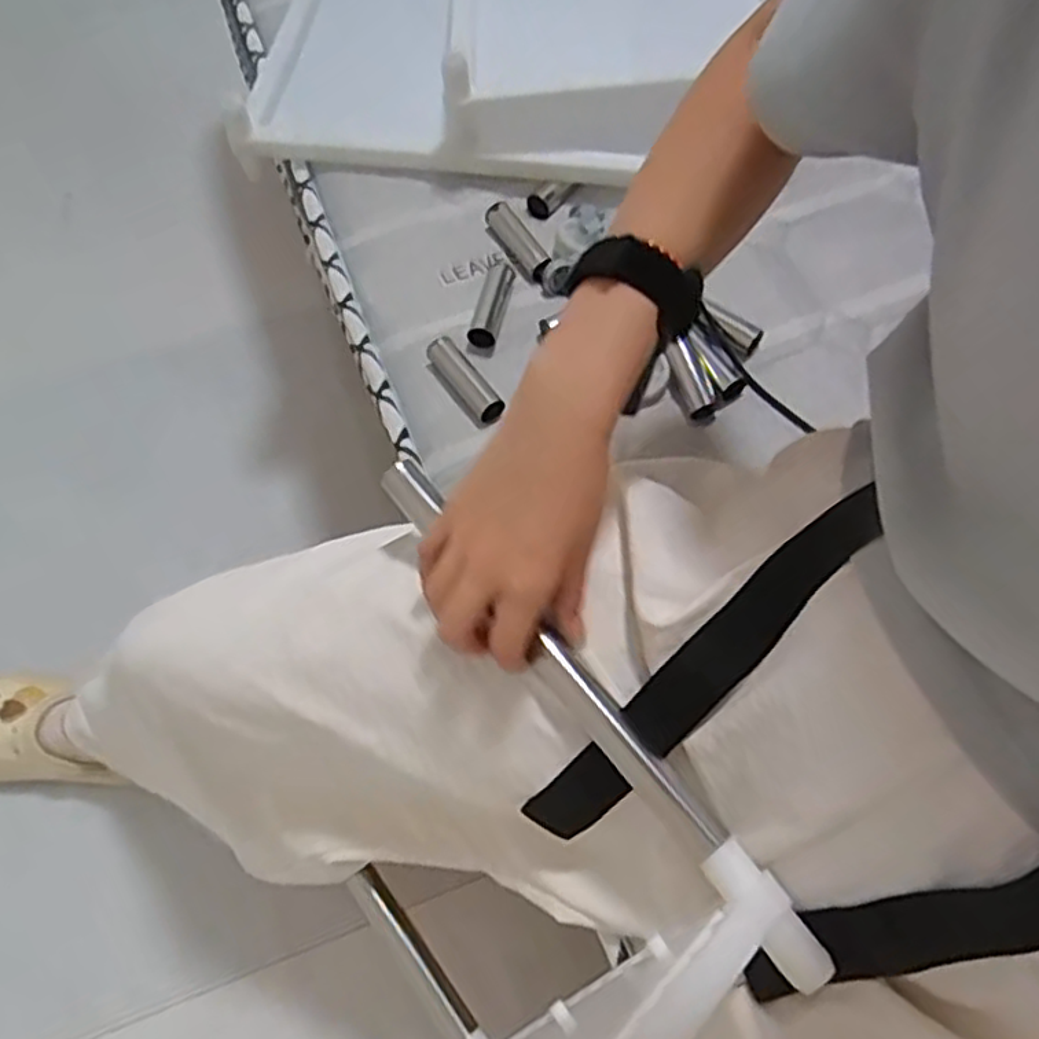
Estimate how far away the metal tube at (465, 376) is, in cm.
63.7
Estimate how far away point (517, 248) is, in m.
0.692
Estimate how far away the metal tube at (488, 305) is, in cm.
67.0
